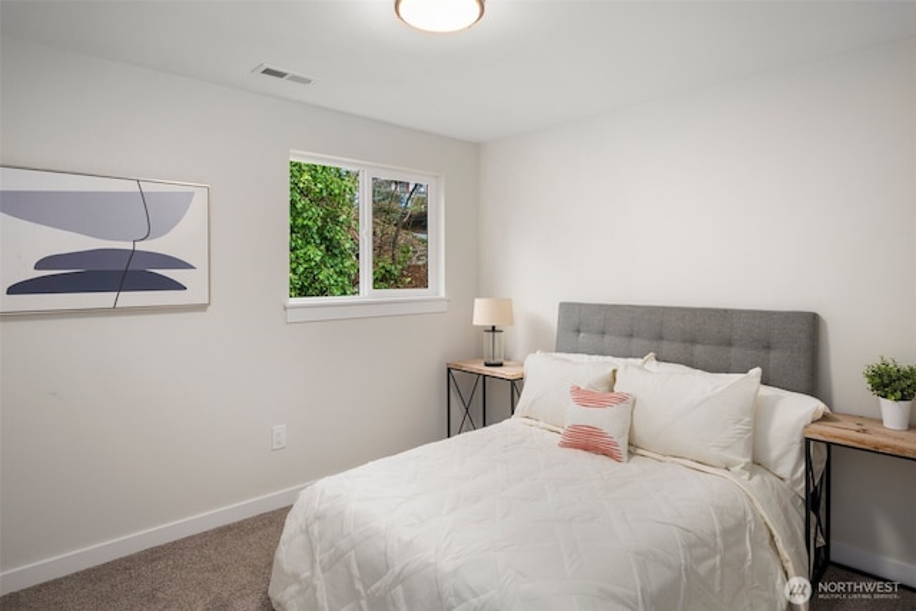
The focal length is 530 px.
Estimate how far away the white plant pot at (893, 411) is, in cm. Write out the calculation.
Endpoints: (879, 402), (913, 402)
Actual span ≈ 14.2 cm
Span in the image = 913 - 879 = 34 px
Depth = focal length · actual span / span in the image = 530 · 14.2 / 34 = 221.4 cm
